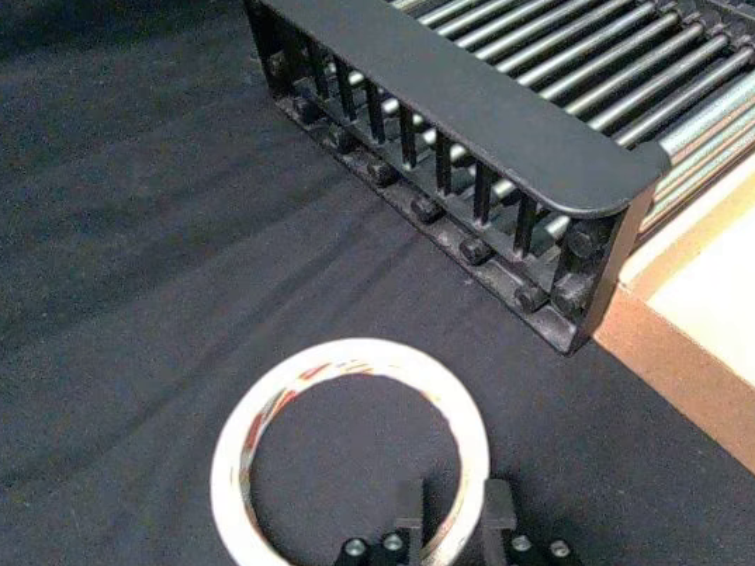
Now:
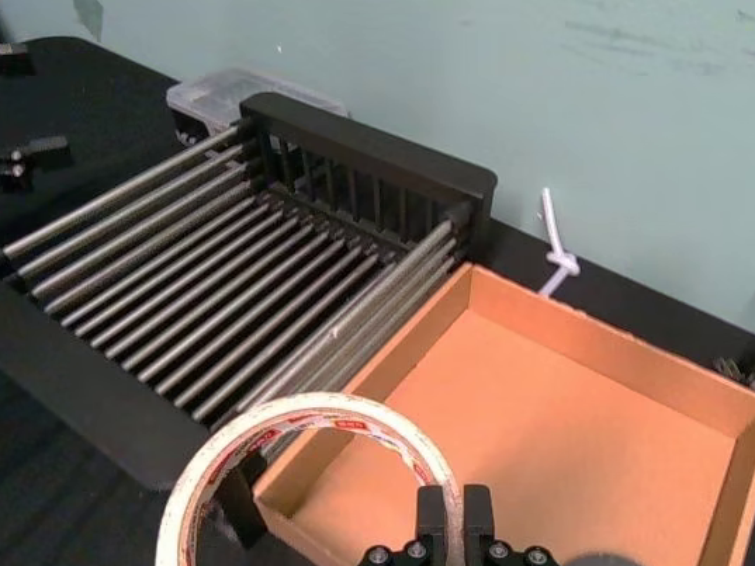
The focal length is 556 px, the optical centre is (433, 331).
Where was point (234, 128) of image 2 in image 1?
out of view
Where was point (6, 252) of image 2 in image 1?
out of view
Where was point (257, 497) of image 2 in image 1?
[623, 284]
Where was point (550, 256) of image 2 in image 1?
out of view
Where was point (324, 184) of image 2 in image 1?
out of view
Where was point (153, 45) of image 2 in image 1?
out of view
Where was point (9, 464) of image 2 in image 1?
[281, 206]
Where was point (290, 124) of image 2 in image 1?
out of view
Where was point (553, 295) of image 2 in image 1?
out of view
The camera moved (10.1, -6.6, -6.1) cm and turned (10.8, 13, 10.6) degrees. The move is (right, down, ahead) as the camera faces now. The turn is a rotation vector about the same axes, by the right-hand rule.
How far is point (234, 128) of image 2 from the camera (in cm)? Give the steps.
In image 1: out of view, so can't triangulate
Estimated depth ≈ 41.2 cm
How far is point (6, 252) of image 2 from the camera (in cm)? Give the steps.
In image 1: out of view, so can't triangulate
Estimated depth ≈ 31.1 cm
